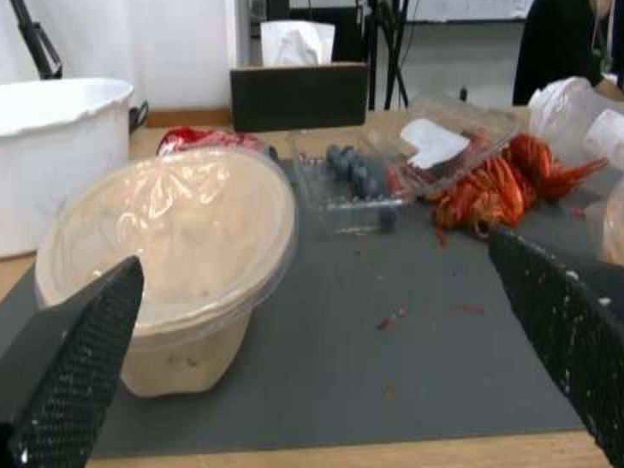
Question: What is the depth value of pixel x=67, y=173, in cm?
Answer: 34.4 cm

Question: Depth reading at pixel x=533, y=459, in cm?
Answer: 20.3 cm

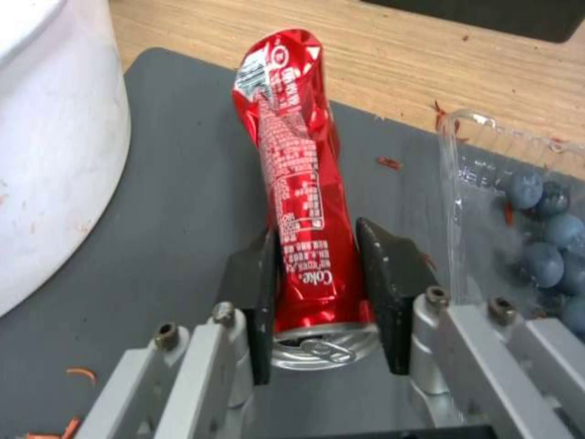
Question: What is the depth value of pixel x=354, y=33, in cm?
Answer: 27.9 cm

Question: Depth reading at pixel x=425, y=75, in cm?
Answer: 25.6 cm

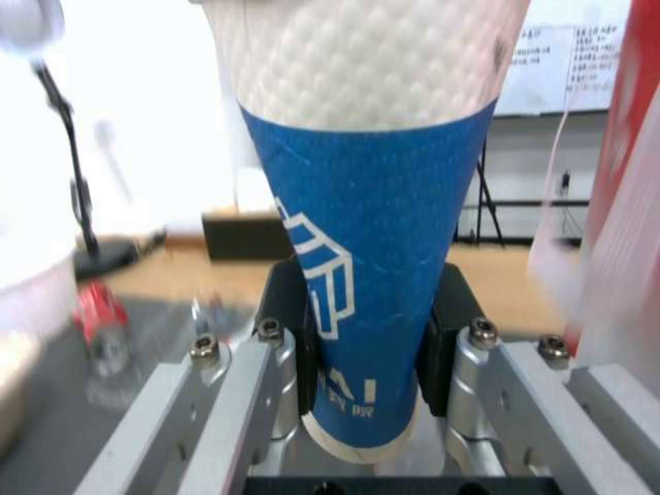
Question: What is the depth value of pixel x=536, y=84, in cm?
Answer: 208.5 cm

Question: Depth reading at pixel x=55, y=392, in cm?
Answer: 42.9 cm

